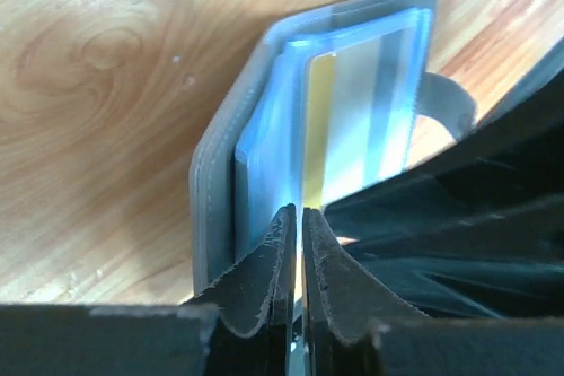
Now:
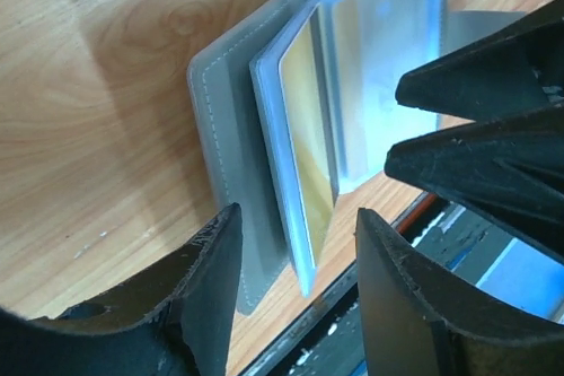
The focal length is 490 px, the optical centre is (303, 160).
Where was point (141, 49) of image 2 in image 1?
[46, 91]
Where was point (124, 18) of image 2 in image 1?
[19, 55]
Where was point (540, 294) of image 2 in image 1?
hidden
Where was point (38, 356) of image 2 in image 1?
on the gripper
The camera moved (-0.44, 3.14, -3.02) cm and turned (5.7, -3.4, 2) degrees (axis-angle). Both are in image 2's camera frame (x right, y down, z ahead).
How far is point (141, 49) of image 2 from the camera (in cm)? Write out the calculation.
Same point in image 1: (46, 91)
Lens distortion: small
With the camera's turn undone = (46, 91) rotated by (-5.7, 3.4, -2) degrees = (83, 150)
Disparity in y = 150 - 49 = 101 px
Pixels from centre = 150 - 160 = -10 px
Depth = (focal length · move down - pixels from centre · move ahead) / disparity = (490 · 3.14 - (-10) · (-3.02)) / 101 = (1538.6 - 30.2) / 101 = 1508.4 / 101 = 14.9 cm
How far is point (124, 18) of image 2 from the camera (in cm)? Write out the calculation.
Same point in image 1: (19, 55)
Lens distortion: small
With the camera's turn undone = (19, 55) rotated by (-5.7, 3.4, -2) degrees = (58, 117)
Disparity in y = 117 - 18 = 99 px
Pixels from centre = 117 - 160 = -43 px
Depth = (focal length · move down - pixels from centre · move ahead) / disparity = (490 · 3.14 - (-43) · (-3.02)) / 99 = (1538.6 - 129.86) / 99 = 1408.74 / 99 = 14.2 cm
